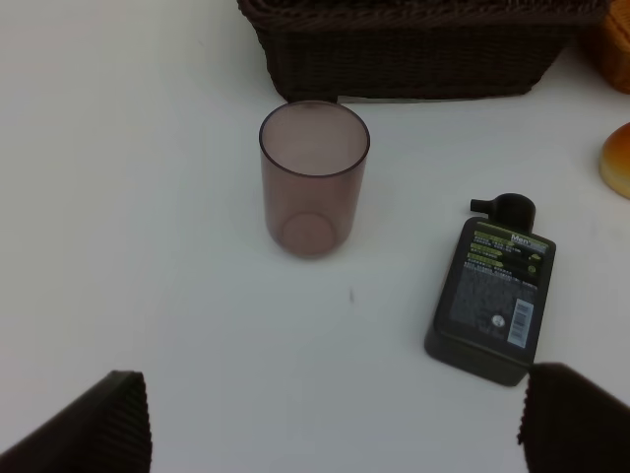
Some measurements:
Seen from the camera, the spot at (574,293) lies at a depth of 43.4 cm.
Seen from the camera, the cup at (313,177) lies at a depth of 35.4 cm.
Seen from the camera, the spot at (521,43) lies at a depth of 48.2 cm.
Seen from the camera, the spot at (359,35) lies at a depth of 45.7 cm.
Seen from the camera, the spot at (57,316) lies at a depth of 40.0 cm.
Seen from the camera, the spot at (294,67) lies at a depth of 48.4 cm.
